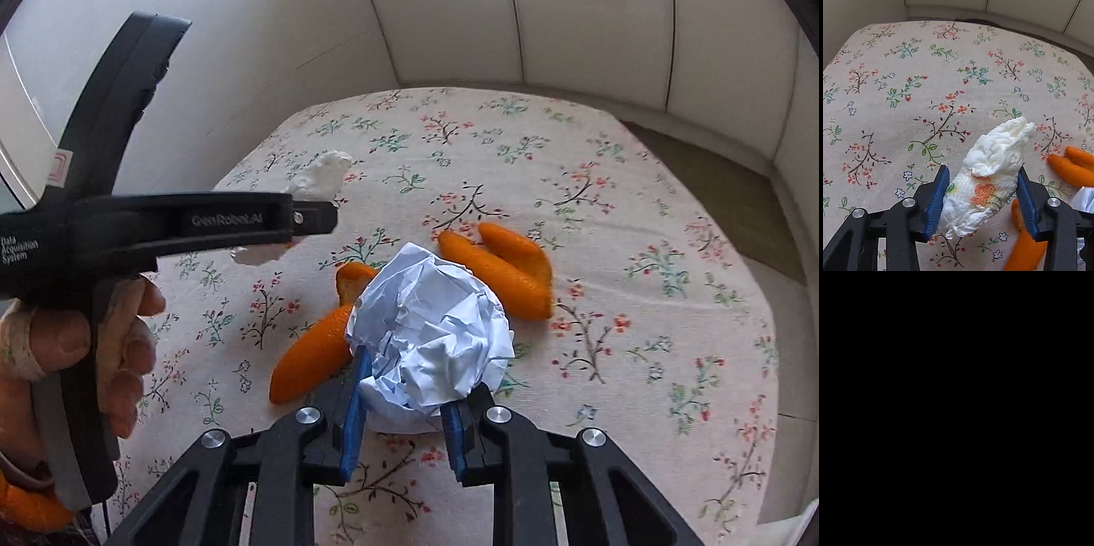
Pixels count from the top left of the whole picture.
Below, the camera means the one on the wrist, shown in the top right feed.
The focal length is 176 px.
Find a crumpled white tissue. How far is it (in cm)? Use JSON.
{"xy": [990, 168], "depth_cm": 9.8}
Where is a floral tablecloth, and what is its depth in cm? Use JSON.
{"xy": [883, 100], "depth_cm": 17.1}
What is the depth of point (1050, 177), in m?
0.169
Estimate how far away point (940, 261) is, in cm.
11.5
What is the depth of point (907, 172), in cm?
14.7
